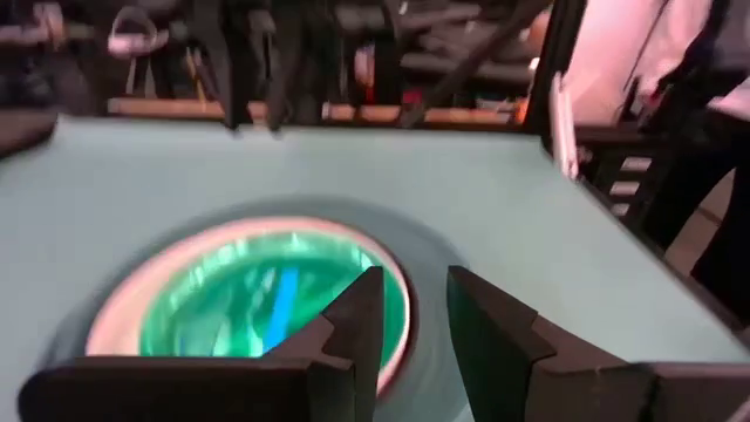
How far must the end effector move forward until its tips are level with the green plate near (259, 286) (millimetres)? Around 142 millimetres forward.
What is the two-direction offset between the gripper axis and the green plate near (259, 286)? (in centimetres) To center the green plate near (259, 286) on the tool axis, the gripper moves 9.6 centimetres to the left and 8.7 centimetres down.
